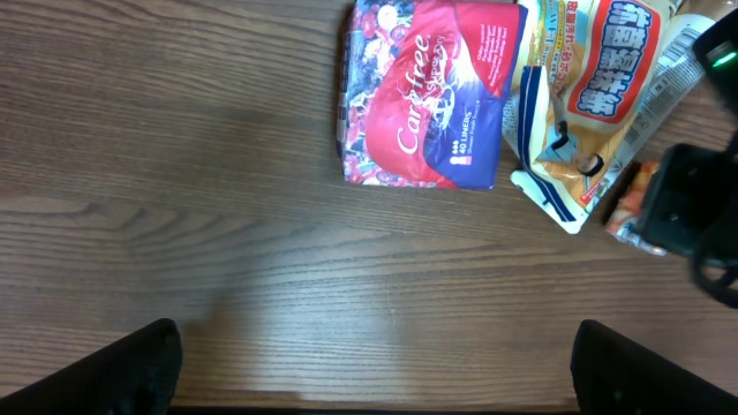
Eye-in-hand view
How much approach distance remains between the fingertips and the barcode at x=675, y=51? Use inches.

About 9.4 in.

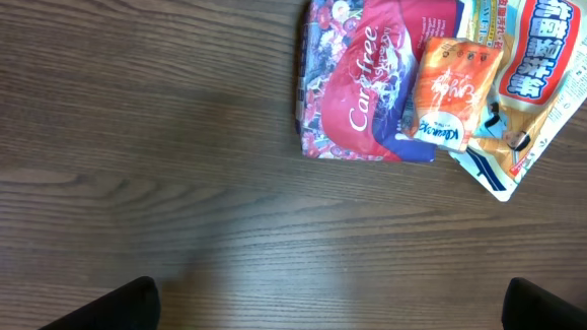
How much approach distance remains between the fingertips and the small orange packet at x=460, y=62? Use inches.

About 6.7 in.

